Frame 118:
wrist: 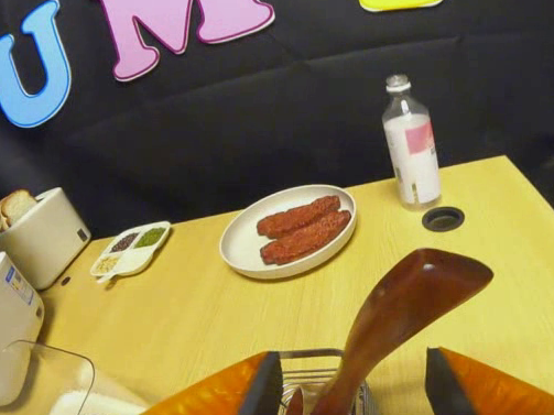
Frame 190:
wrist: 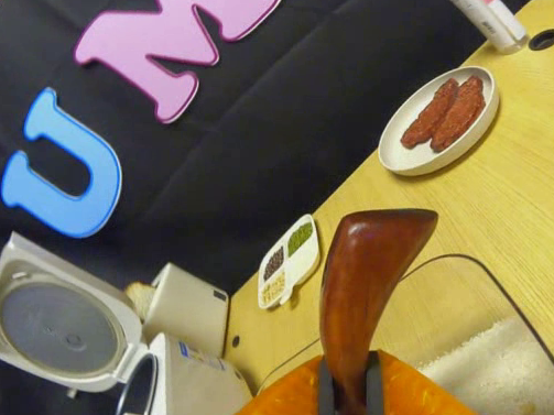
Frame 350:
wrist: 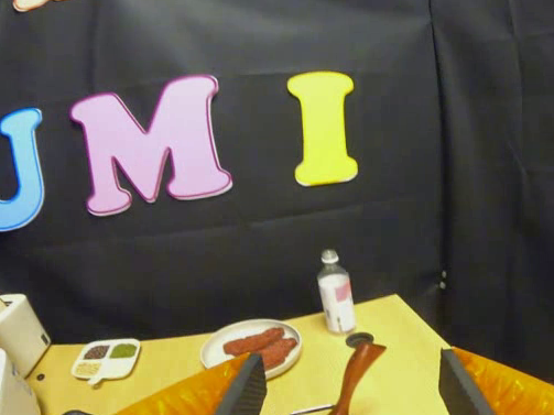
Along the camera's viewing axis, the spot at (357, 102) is 83.3 centimetres out.
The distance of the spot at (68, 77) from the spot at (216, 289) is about 70.5 centimetres.
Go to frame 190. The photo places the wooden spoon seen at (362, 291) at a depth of 9.9 centimetres.
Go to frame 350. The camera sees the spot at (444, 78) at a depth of 82.1 centimetres.
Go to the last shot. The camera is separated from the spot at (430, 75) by 85.2 centimetres.
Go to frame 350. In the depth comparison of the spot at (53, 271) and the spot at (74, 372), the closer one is the spot at (74, 372).
